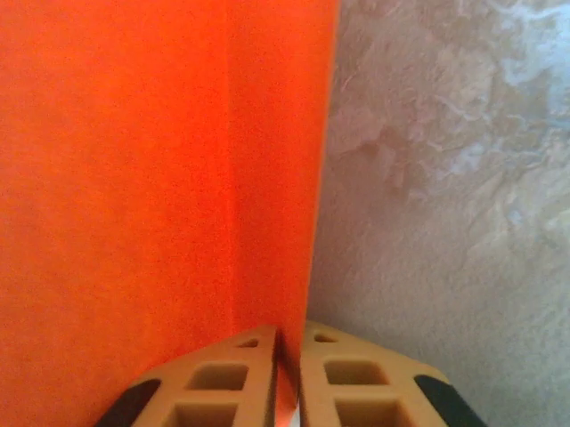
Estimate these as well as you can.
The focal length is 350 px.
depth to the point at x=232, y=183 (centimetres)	9
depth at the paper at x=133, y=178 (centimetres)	7
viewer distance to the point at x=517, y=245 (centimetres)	6
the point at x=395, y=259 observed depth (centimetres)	8
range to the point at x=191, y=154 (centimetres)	8
